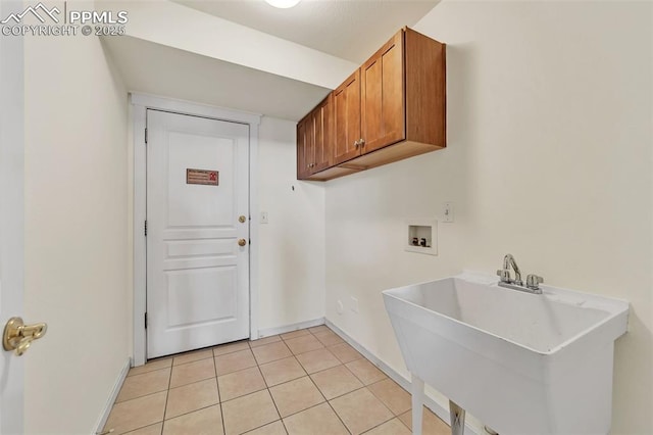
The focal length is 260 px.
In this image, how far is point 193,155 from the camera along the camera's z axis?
2344mm

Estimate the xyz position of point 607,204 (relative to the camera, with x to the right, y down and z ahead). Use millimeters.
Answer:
(1000, -45, 919)

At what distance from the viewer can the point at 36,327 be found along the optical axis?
55 centimetres

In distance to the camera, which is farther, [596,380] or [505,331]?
[505,331]

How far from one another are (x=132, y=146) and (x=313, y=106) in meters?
1.57

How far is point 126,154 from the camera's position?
2.06m

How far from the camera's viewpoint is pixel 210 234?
2.40 meters

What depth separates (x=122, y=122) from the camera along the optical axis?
1.99m

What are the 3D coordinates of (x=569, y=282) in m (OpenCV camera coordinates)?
(0.96, 0.26, 1.02)

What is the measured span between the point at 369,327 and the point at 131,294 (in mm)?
1984

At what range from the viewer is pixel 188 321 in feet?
7.59

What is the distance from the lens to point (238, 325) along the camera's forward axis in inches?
98.6

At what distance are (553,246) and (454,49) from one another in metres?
1.16

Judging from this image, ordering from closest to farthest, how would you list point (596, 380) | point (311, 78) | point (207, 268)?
point (596, 380), point (311, 78), point (207, 268)

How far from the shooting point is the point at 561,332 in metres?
0.96

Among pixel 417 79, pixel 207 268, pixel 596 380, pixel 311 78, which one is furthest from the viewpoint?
pixel 207 268

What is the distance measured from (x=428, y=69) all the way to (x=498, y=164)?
0.66m

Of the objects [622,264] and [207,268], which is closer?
[622,264]

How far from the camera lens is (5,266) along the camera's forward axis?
501 millimetres

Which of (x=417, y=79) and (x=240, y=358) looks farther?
(x=240, y=358)

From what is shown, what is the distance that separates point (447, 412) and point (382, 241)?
3.59 feet

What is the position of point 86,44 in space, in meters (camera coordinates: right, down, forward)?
(-1.20, -0.86, 1.29)

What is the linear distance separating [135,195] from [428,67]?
7.71ft
